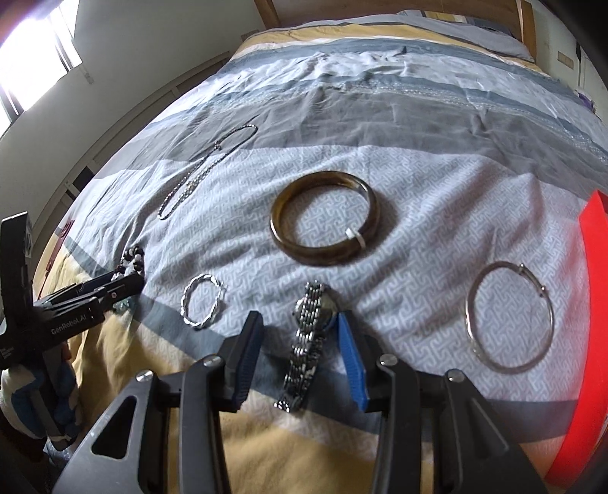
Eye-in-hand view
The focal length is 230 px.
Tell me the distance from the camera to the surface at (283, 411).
approx. 96 mm

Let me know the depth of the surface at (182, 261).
approx. 168 mm

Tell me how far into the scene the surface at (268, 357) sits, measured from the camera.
approx. 115 mm

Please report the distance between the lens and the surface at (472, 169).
approx. 139 mm

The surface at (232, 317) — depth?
approx. 133 mm

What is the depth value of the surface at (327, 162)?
approx. 186 mm

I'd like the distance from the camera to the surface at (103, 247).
approx. 234 mm

